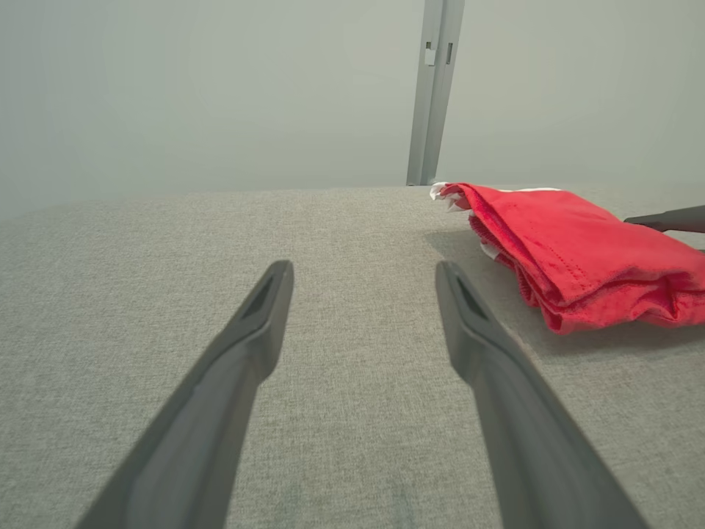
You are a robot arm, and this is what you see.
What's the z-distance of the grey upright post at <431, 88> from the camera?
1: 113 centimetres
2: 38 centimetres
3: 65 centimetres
3
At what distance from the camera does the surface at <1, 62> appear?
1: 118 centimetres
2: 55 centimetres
2
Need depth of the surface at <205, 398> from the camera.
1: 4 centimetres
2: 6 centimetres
2
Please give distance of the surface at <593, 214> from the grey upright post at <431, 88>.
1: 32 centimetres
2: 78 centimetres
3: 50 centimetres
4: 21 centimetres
3
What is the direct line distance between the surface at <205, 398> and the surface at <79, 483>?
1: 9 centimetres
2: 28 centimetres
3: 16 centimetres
3
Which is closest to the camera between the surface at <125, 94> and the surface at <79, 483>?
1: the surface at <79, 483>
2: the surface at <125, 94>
1
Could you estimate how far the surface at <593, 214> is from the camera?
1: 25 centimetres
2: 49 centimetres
1
